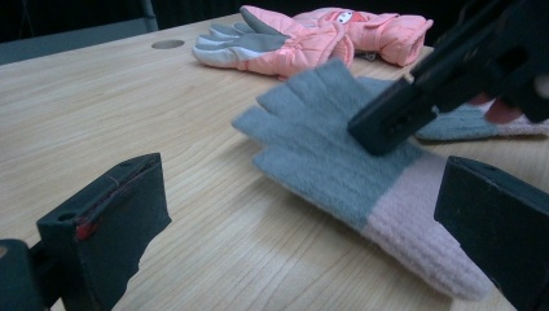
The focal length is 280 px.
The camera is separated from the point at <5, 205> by 17.3 centimeters.
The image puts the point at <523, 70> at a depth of 9.9 centimeters.
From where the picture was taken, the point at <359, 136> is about 15.7 centimeters away.
